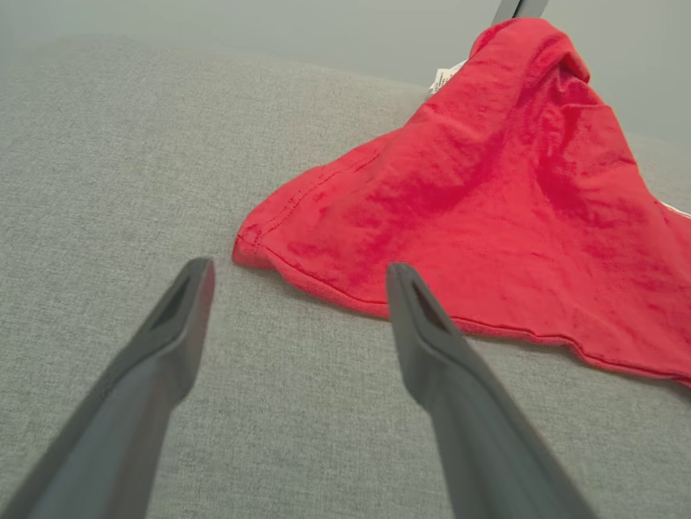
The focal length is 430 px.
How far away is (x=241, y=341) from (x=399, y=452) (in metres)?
0.09

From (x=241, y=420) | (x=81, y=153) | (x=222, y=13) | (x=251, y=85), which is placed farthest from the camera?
(x=222, y=13)

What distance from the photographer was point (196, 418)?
18.3cm

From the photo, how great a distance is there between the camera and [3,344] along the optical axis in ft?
0.58

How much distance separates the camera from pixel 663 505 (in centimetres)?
22.0

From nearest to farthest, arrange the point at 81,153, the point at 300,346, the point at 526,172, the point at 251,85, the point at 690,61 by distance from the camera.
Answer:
the point at 300,346, the point at 81,153, the point at 526,172, the point at 251,85, the point at 690,61

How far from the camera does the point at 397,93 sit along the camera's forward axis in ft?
1.47

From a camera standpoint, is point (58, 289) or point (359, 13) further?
point (359, 13)

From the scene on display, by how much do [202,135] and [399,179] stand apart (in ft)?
0.50

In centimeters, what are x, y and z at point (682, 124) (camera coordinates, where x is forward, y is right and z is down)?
(90.2, 65.5, -26.4)

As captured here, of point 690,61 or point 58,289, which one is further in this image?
point 690,61

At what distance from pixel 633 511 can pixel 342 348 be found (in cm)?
15.4

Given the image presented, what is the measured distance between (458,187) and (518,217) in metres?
0.05

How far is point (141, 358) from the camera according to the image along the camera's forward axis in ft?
0.24

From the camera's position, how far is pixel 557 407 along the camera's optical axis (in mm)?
232

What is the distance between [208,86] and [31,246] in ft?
0.72

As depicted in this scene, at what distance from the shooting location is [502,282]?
26.7 cm

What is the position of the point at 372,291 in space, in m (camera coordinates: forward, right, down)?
(0.241, 0.014, 0.017)

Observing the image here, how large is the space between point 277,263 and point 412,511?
12.8 cm

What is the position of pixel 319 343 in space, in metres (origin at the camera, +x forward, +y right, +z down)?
(0.219, -0.013, 0.042)

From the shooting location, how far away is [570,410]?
9.17 inches

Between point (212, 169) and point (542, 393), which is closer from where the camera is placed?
point (542, 393)

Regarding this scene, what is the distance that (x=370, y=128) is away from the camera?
369mm
